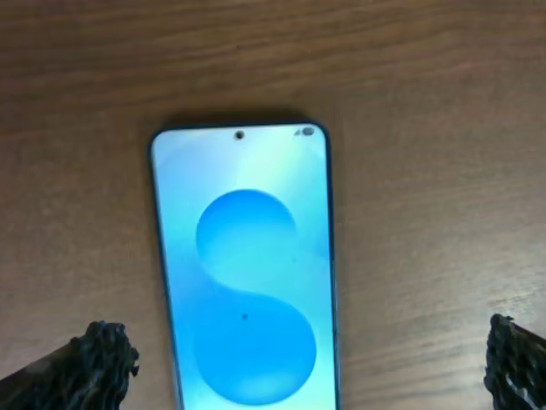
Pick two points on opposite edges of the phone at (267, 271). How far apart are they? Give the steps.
Real size ≈ 7.5 cm
Edges: (165, 275), (333, 269)
Size in the image = √((333 - 165)² + (275 - 269)²) = 168 px
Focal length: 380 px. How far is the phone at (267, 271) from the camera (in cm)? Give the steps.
Distance from the camera = focal length × real size / size in the image = 380 × 7.5 / 168 = 17.0 cm
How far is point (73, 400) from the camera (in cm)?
7.5
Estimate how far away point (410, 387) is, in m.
0.196
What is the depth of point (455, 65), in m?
0.172
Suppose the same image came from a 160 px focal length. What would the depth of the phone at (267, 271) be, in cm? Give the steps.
Distance from the camera = focal length × real size / size in the image = 160 × 7.5 / 168 = 7.1 cm
